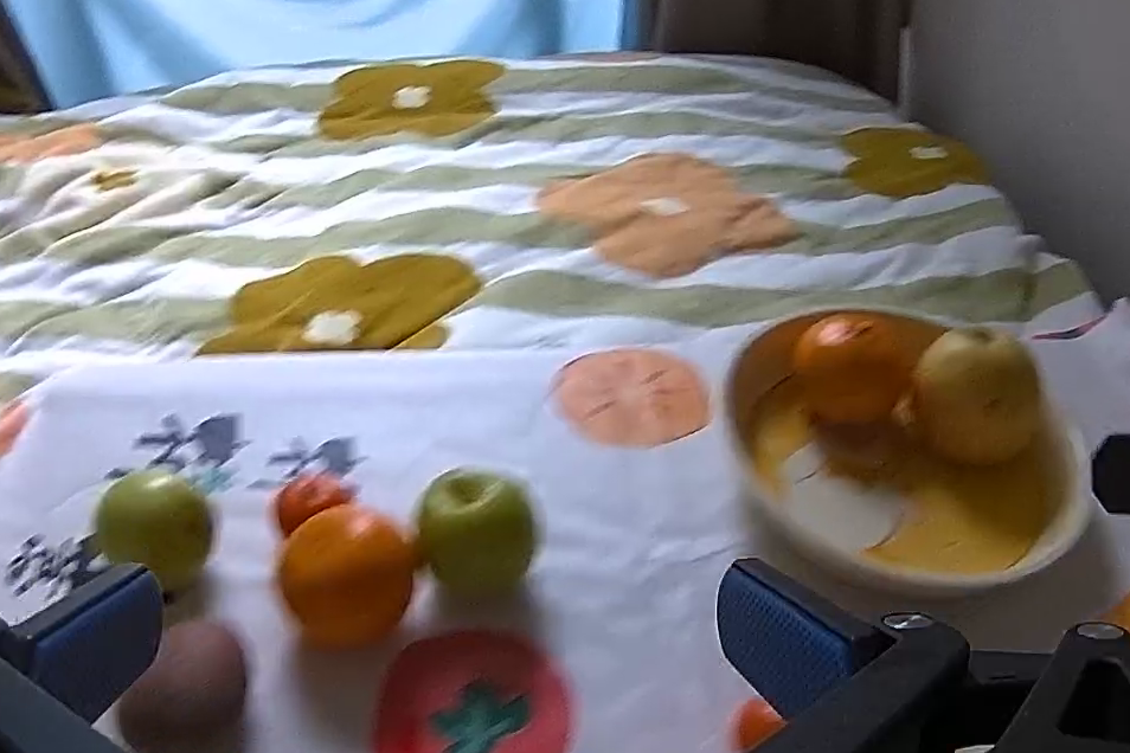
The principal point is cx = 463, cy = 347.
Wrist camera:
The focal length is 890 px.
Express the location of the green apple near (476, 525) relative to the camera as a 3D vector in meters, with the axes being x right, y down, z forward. (0.015, 0.060, 0.343)
